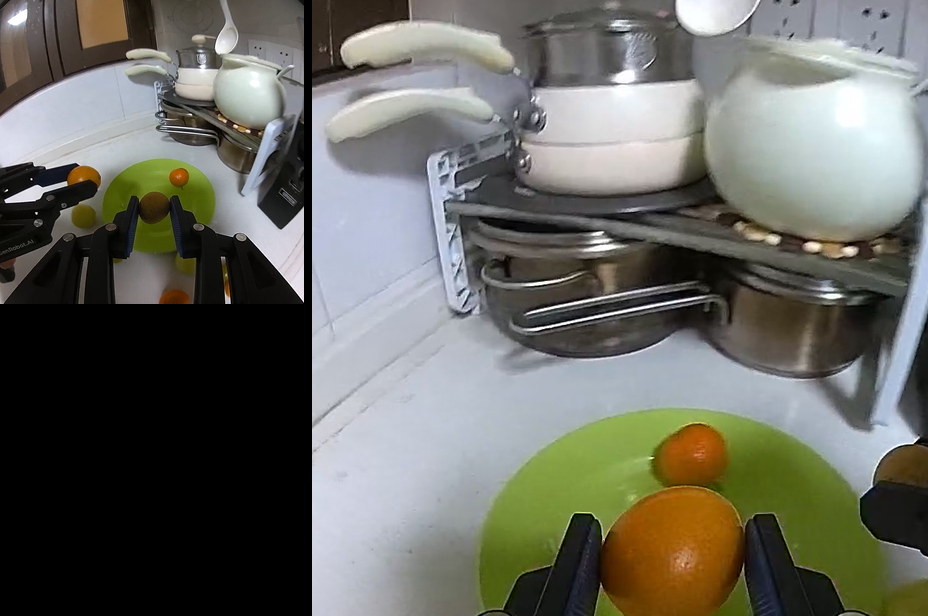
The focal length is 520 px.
(1) Guess how far the white teapot at (813,149) is from the lens. No need to be exact. Tell me briefly.
Solution: From where the picture was taken, the white teapot at (813,149) is about 275 millimeters away.
(2) Guess how far the pot rack at (669,229) is from the lens. No need to be exact. Tell me briefly.
Solution: From where the picture was taken, the pot rack at (669,229) is about 346 millimeters away.
(3) Guess how far the green plate at (544,540) is from the lens. No need to be exact. Tell me briefly.
Solution: From where the picture was taken, the green plate at (544,540) is about 262 millimeters away.
(4) Guess how far the small tangerine at (693,452) is from the lens. No need to be exact. Tell me briefly.
Solution: From where the picture was taken, the small tangerine at (693,452) is about 283 millimeters away.
(5) Guess how far pixel (885,39) is from the lens. No need to be exact. Tell me briefly.
Solution: From where the picture was taken, pixel (885,39) is about 382 millimeters away.
